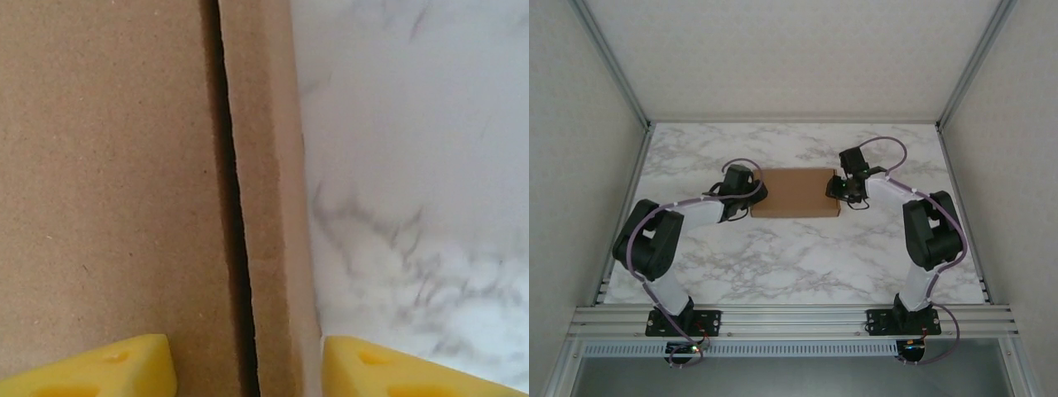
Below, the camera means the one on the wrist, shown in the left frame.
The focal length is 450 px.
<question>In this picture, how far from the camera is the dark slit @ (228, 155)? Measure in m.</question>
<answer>0.09 metres</answer>
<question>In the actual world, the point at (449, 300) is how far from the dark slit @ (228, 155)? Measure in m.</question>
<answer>0.08 metres</answer>
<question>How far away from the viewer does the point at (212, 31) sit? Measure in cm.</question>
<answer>9 centimetres</answer>
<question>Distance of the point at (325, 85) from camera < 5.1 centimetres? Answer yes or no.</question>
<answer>no</answer>
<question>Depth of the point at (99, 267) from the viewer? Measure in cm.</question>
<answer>10 centimetres</answer>
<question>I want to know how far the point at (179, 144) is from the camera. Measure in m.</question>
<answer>0.09 metres</answer>
